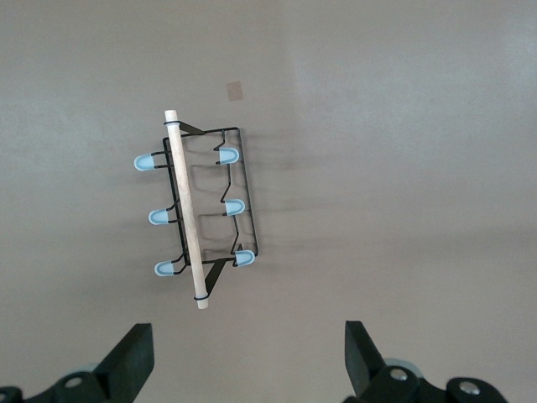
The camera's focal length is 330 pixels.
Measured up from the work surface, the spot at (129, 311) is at 0.0 centimeters.
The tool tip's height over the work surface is 41.4 centimeters.
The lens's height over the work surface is 56.7 centimeters.
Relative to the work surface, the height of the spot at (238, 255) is 1.8 centimeters.
